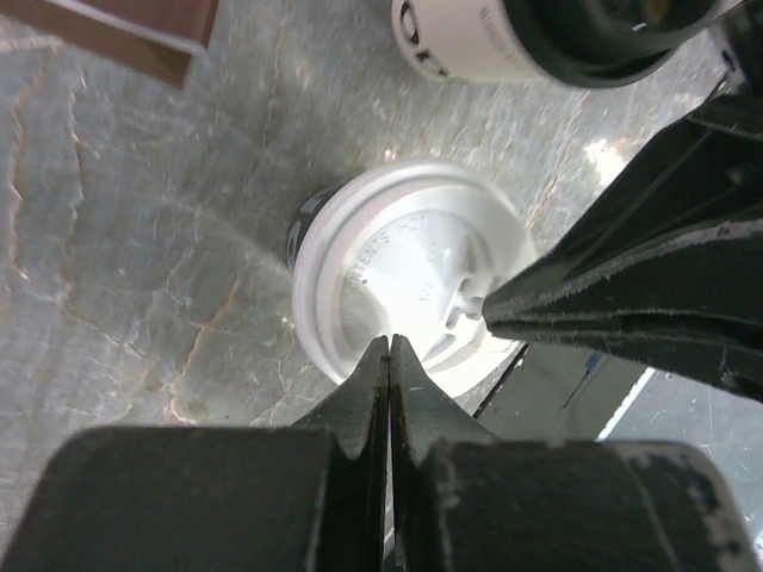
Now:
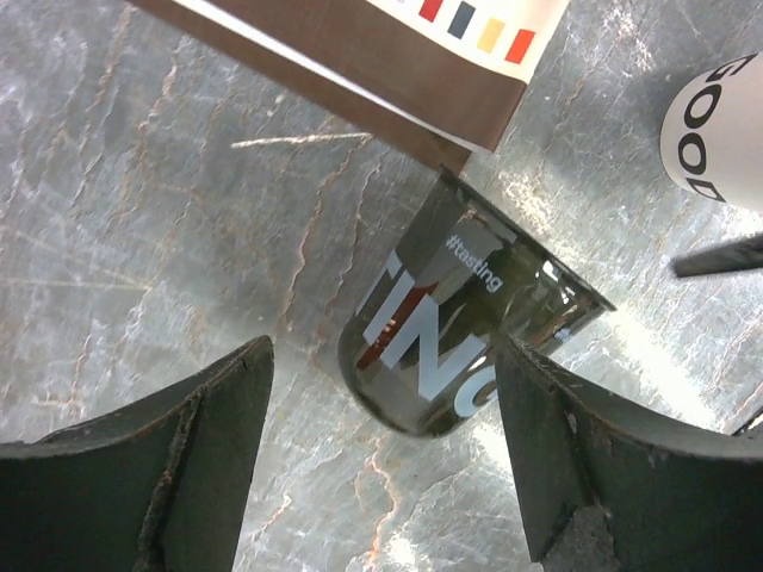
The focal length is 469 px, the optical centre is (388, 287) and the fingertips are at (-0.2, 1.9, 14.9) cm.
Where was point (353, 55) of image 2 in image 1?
out of view
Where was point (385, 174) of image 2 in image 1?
[94, 86]
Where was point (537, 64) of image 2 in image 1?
out of view
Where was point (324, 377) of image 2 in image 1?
[86, 325]
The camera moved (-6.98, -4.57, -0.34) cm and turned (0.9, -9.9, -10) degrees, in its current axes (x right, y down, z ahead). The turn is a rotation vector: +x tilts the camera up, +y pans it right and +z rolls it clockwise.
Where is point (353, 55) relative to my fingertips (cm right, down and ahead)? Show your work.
Match in image 1: out of view, so can't triangulate
Depth: about 19.6 cm
Right of the camera = (x - centre x) * depth / focal length = (353 - 388) * 19.6 / 469 = -1.5 cm
Down from the camera = (y - centre y) * depth / focal length = (55 - 287) * 19.6 / 469 = -9.7 cm
From the fingertips = (right, down, depth) - fingertips = (-1.5, -9.7, 19.6) - (-0.2, 1.9, 14.9) = (-1.3, -11.6, 4.7) cm
Between the fingers? no
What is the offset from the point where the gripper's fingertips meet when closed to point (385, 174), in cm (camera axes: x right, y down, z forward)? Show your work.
Match in image 1: (94, 86)
Lens distortion: small
With the camera's turn undone = (94, 86) rotated by (-0.9, 9.9, 10) degrees = (232, 73)
Parallax in x = 232 - 385 = -153 px
Pixels from centre = 232 - 388 = -156 px
Depth = (focal length * move right - pixels from centre * move ahead) / parallax = (469 * (-6.98) - (-156) * (-0.34)) / (-153) = (-3273.62 - 53.04) / (-153) = -3326.66 / (-153) = 21.7 cm
Right of the camera = (x - centre x) * depth / focal length = (385 - 388) * 21.7 / 469 = -0.1 cm
Down from the camera = (y - centre y) * depth / focal length = (174 - 287) * 21.7 / 469 = -5.2 cm
From the fingertips = (right, down, depth) - fingertips = (-0.1, -5.2, 21.7) - (-0.2, 1.9, 14.9) = (0.1, -7.1, 6.8) cm
Between the fingers? no
